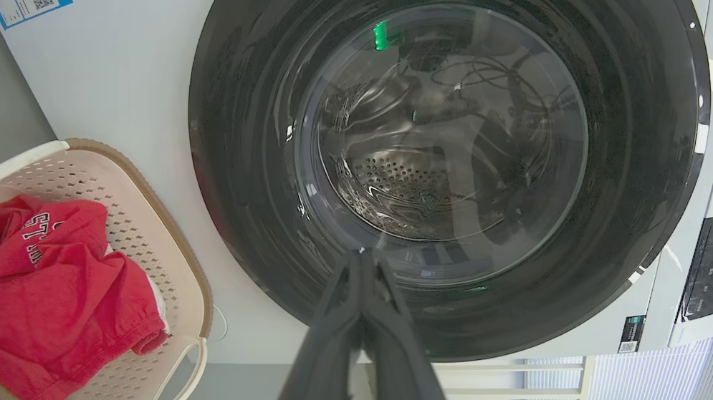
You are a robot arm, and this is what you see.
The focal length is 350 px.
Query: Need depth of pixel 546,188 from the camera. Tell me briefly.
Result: Close to 33.8 cm.
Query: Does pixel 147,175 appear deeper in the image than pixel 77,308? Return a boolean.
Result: True
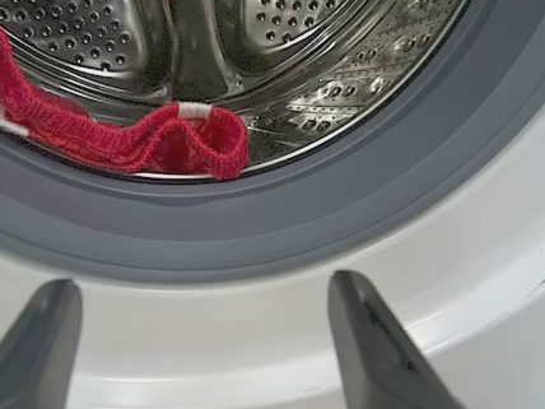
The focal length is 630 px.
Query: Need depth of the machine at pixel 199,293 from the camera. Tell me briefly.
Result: Close to 30.2 cm.
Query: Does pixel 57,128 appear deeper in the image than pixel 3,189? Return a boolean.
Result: True
